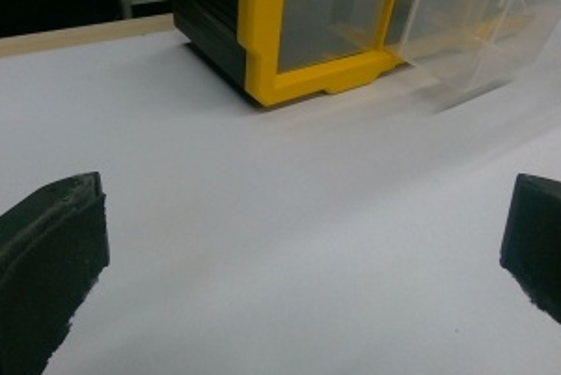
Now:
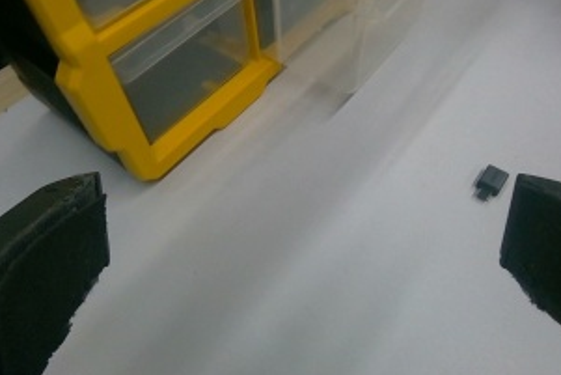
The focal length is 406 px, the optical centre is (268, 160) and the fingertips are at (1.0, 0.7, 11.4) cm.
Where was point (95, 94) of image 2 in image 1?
out of view
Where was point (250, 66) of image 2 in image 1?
[370, 53]
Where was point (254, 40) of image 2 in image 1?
[380, 36]
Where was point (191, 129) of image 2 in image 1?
[308, 77]
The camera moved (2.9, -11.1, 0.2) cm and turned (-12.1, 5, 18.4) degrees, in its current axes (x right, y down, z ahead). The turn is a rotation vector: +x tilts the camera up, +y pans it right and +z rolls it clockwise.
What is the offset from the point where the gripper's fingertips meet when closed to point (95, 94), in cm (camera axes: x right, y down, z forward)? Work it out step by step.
In image 1: out of view, so can't triangulate
Depth ≈ 21.6 cm
Right of the camera = (x - centre x) × depth / focal length = (95 - 268) × 21.6 / 406 = -9.2 cm
Down from the camera = (y - centre y) × depth / focal length = (94 - 160) × 21.6 / 406 = -3.5 cm
Offset = (right, down, depth) - fingertips = (-9.2, -3.5, 21.6) - (1.0, 0.7, 11.4) = (-10.2, -4.2, 10.2) cm
Would closing now pinch that exact spot? no
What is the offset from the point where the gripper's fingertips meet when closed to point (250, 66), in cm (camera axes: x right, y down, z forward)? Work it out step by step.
In image 1: (370, 53)
Lens distortion: small
With the camera's turn undone = (370, 53) rotated by (12.1, -5, -18.4) degrees = (285, -66)
Parallax in y = -66 - 66 = -132 px
Pixels from centre = -66 - 160 = -226 px
Depth = (focal length × move down - pixels from centre × move ahead) / parallax = (406 × (-11.1) - (-226) × 0.2) / (-132) = (-4506.6 - (-45.2)) / (-132) = -4461.4 / (-132) = 33.8 cm
Right of the camera = (x - centre x) × depth / focal length = (250 - 268) × 33.8 / 406 = -1.5 cm
Down from the camera = (y - centre y) × depth / focal length = (66 - 160) × 33.8 / 406 = -7.8 cm
Offset = (right, down, depth) - fingertips = (-1.5, -7.8, 33.8) - (1.0, 0.7, 11.4) = (-2.5, -8.5, 22.4) cm
Would closing now pinch that exact spot? no
